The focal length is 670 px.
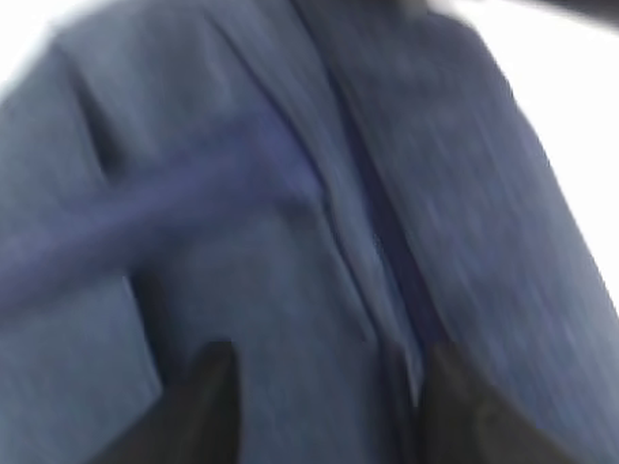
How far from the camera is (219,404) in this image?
0.318 ft

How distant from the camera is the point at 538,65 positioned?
1.344ft

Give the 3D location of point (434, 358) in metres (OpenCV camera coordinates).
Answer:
(0.020, 0.020, 0.108)

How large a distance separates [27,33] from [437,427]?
264 mm

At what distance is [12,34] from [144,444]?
0.259 metres

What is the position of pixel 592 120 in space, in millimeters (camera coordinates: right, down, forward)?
(177, -70, 417)

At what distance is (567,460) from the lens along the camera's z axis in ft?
0.265

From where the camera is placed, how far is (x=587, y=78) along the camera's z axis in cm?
42.4

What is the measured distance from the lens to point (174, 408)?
9.2 cm

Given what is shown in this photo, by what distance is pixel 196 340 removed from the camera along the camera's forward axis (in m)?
0.129

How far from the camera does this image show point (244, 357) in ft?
0.408

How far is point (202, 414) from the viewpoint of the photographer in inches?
3.55

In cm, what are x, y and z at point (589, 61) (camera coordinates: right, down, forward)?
(18.1, -11.0, 42.9)

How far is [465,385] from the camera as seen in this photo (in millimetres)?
98
